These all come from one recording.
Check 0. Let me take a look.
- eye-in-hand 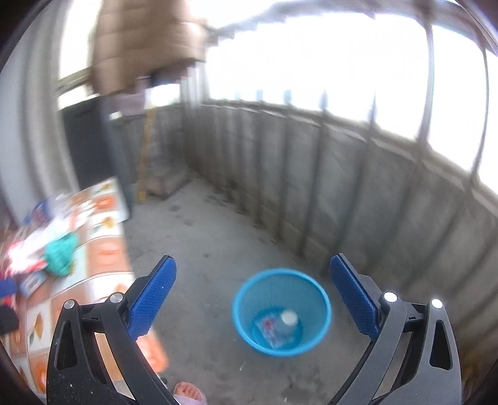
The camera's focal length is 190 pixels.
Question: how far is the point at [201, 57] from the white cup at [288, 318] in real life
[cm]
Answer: 101.9 cm

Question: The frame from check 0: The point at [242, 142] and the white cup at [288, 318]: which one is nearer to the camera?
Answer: the white cup at [288, 318]

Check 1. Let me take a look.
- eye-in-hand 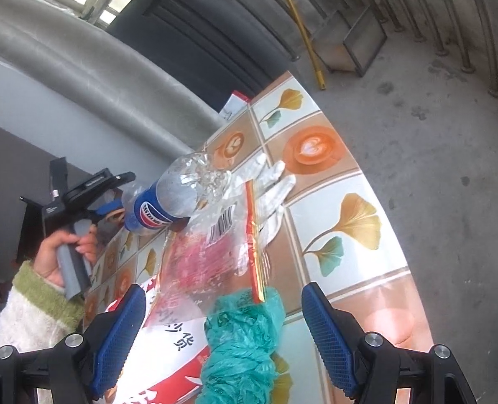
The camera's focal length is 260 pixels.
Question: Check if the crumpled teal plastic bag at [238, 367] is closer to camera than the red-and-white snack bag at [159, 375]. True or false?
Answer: true

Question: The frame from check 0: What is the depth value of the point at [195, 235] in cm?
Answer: 92.9 cm

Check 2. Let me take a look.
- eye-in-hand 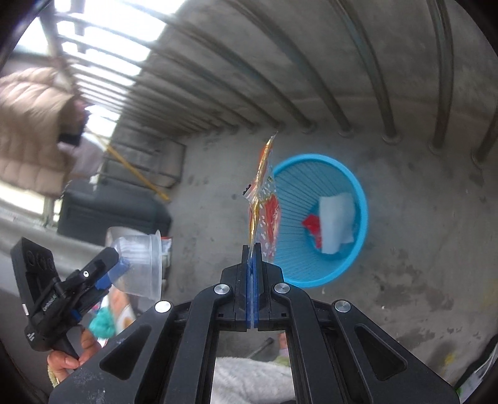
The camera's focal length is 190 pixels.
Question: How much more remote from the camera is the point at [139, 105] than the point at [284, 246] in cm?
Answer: 52.9 cm

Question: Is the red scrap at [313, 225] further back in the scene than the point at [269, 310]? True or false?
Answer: true

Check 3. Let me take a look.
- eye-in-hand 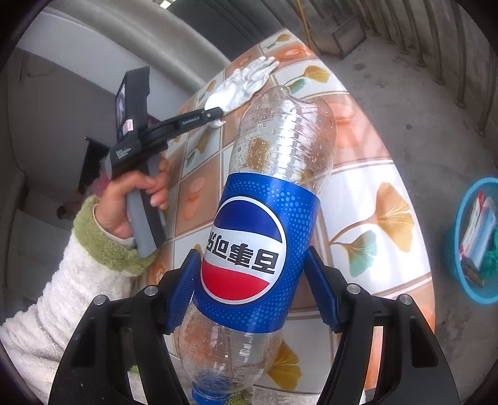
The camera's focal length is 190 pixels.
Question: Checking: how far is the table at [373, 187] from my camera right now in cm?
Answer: 10.0 cm

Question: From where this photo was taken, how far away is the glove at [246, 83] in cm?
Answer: 24.5 cm

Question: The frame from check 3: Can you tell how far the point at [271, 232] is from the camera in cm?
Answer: 9.0 cm

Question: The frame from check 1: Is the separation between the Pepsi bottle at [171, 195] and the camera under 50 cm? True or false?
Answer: true

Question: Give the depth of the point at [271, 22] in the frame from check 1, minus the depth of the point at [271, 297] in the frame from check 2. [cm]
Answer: 105.4 cm

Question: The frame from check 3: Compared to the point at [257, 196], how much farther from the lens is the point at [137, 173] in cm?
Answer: 6.2 cm

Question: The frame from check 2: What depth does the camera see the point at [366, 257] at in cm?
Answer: 41.6 cm

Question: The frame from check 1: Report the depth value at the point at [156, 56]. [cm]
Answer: 69.9 cm

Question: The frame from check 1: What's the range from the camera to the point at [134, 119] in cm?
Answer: 75.9 cm

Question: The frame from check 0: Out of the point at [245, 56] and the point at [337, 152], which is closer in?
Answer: the point at [337, 152]

